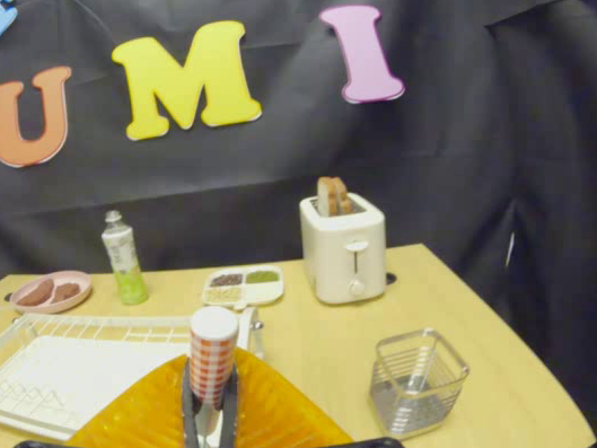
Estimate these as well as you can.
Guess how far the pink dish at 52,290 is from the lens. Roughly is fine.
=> 27 inches
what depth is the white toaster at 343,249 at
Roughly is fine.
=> 23 inches
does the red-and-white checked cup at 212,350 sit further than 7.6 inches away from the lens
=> no
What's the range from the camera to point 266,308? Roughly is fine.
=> 25 inches
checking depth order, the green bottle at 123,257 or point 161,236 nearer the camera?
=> the green bottle at 123,257
